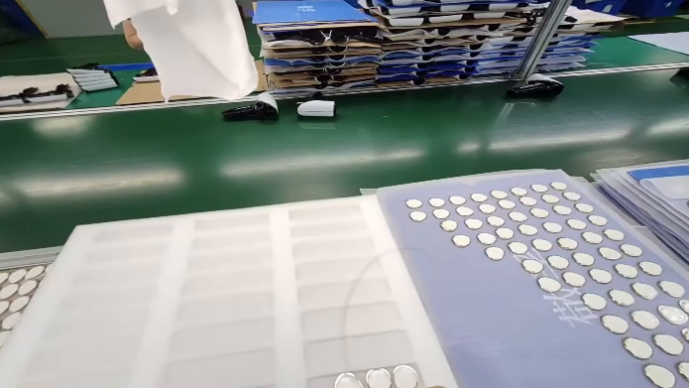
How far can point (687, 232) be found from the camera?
0.55 metres

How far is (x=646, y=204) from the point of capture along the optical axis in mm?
583

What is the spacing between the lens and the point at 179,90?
0.850 feet

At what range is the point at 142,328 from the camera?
412 millimetres

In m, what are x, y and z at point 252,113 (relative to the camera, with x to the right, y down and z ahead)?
(-0.276, -0.317, 0.883)

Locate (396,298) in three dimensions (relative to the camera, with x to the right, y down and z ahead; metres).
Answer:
(0.067, 0.171, 0.444)

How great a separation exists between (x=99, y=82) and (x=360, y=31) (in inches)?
37.55

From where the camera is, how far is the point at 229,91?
0.26 meters

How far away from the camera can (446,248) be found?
526mm

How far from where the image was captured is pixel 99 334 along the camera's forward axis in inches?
15.99

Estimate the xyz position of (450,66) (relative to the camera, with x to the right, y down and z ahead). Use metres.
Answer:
(0.380, -0.591, 1.015)

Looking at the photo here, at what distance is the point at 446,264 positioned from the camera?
50.7cm

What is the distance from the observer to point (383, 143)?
1.46 m
